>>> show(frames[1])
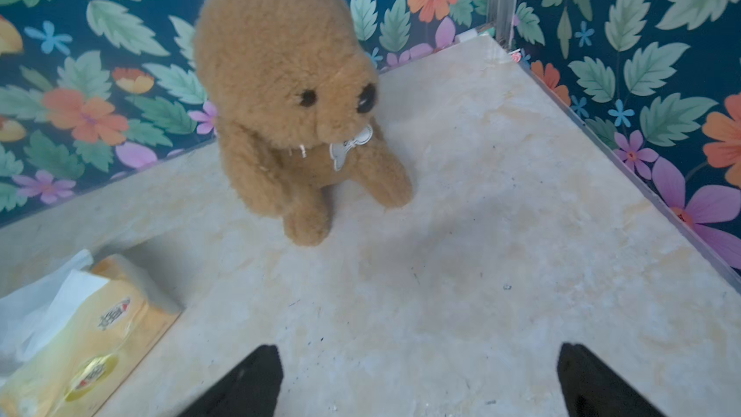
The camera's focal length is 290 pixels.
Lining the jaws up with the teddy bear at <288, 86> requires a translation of eight centimetres left and six centimetres up.
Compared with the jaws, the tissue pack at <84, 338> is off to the left.
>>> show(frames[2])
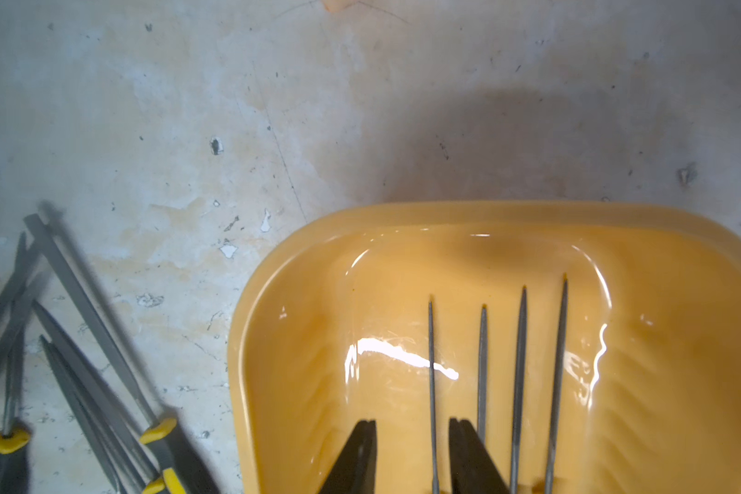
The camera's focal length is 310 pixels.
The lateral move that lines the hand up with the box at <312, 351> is four centimetres left.
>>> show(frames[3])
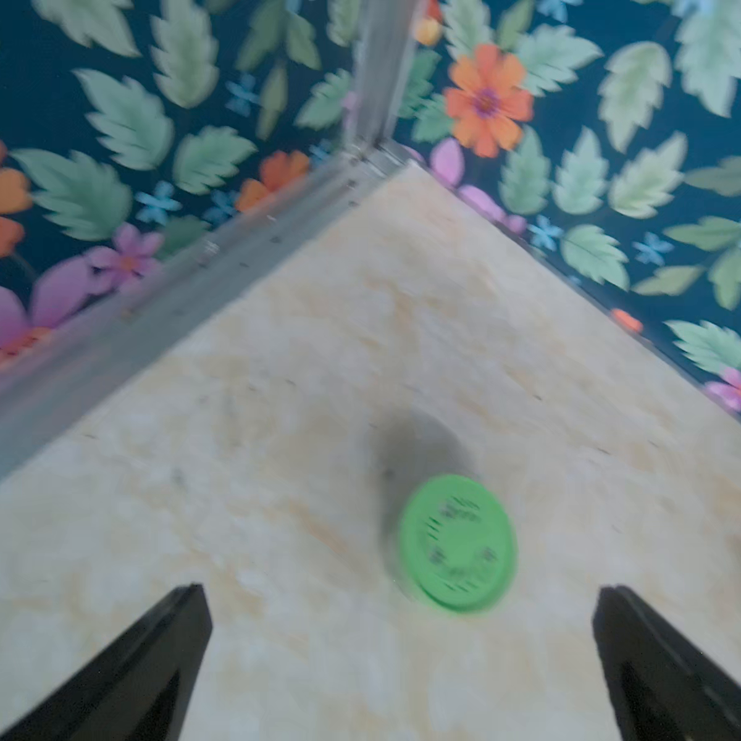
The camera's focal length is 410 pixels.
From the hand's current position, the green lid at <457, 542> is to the right.
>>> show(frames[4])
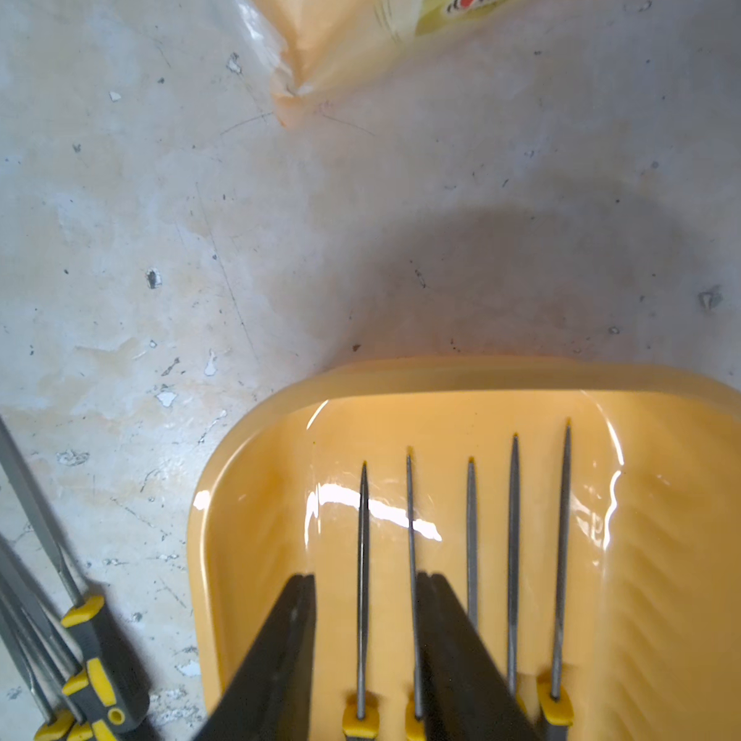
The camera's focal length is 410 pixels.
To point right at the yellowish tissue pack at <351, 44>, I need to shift zero centimetres left and eleven centimetres up.
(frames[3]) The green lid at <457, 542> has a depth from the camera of twenty-three centimetres.
